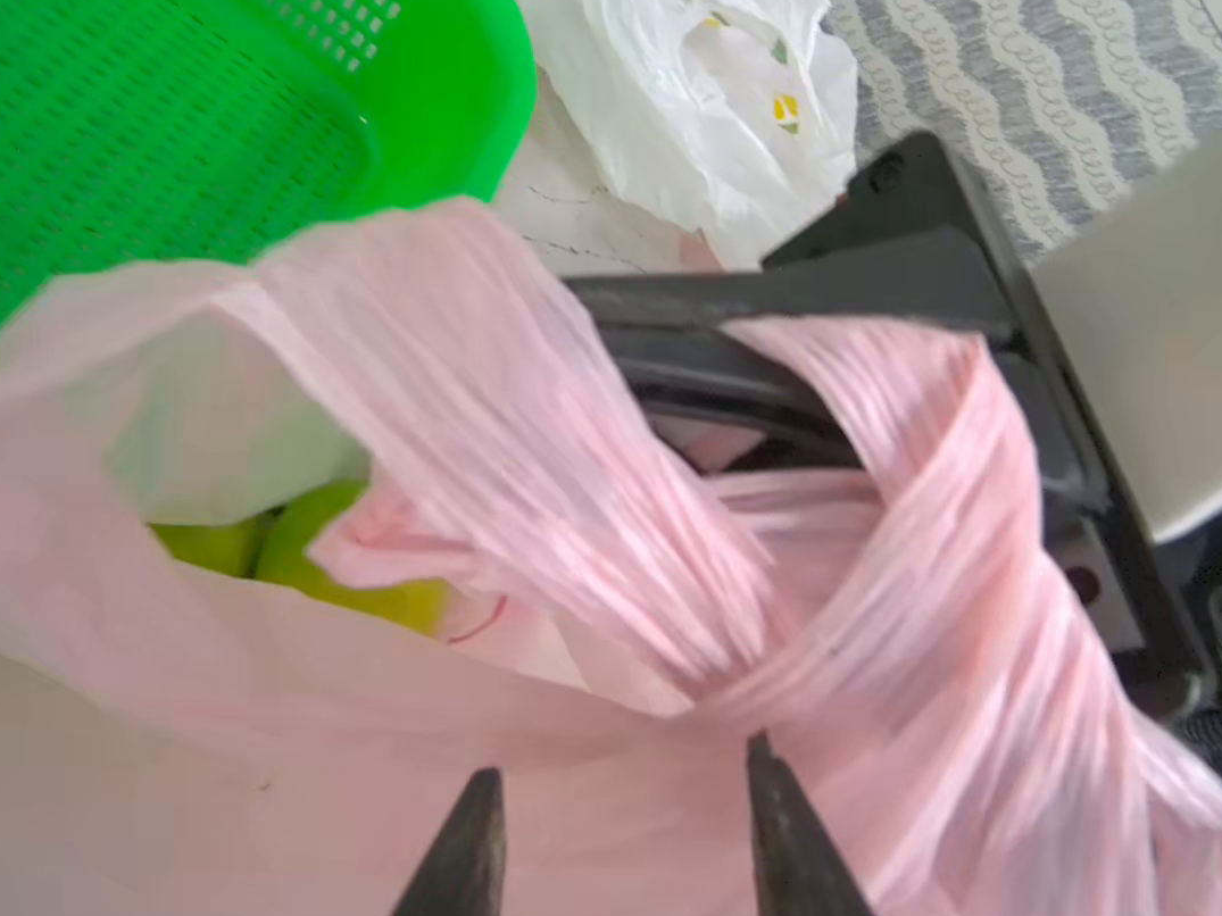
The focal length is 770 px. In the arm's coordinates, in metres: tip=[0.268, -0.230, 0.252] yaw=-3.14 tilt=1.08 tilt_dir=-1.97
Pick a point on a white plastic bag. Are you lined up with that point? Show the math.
White plastic bag: pixel (696, 68)
Spot straight below the gripper: (231, 802)
Error right in the image ~ 0.150 m
Error up in the image ~ 0.345 m
Image right, in the arm's axes = (cos(yaw), sin(yaw)) = (cos(-3.14), sin(-3.14)) = (-1.000, -0.002)
Image up, in the arm's axes = (-sin(yaw), cos(yaw)) = (0.002, -1.000)
Move = error right * image right + error up * image up = 0.150 * (-1.000, -0.002) + 0.345 * (0.002, -1.000) = (-0.149, -0.345) m
New position = tip + move = (0.268, -0.230) + (-0.149, -0.345) = (0.119, -0.575) m
Distance to move = sqrt((-0.149)**2 + (-0.345)**2) = 0.376 m
Lined up (within 0.02 m)? 0.376 >= 0.02, so no
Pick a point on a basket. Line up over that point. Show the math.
Basket: pixel (90, 16)
Spot straight below the gripper: (231, 802)
Error right in the image ~ -0.118 m
Error up in the image ~ 0.272 m
Image right, in the arm's axes = (cos(yaw), sin(yaw)) = (cos(-3.14), sin(-3.14)) = (-1.000, -0.002)
Image up, in the arm's axes = (-sin(yaw), cos(yaw)) = (0.002, -1.000)
Move = error right * image right + error up * image up = -0.118 * (-1.000, -0.002) + 0.272 * (0.002, -1.000) = (0.119, -0.272) m
New position = tip + move = (0.268, -0.230) + (0.119, -0.272) = (0.387, -0.502) m
Distance to move = sqrt(0.119**2 + (-0.272)**2) = 0.297 m
Lined up before the move (within 0.02 m)? 0.297 >= 0.02, so no
